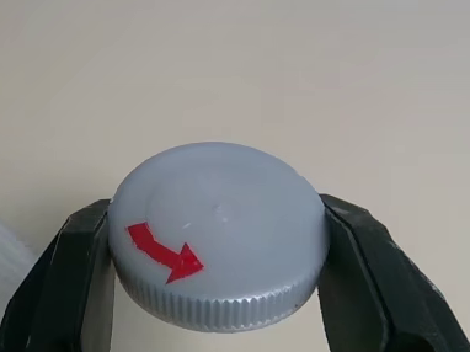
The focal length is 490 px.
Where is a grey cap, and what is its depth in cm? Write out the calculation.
Position in the image: (218, 234)
Edge pixels: (108, 242), (326, 233)
Size in pixels = √((326 − 108)² + (242 − 233)²) = 218 px
Physical size ≈ 5.0 cm
Depth = focal length × physical size / size in pixels = 490 × 5.0 / 218 = 11.2 cm
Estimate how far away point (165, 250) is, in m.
0.11
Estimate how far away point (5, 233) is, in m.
0.29
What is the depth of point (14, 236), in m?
0.29
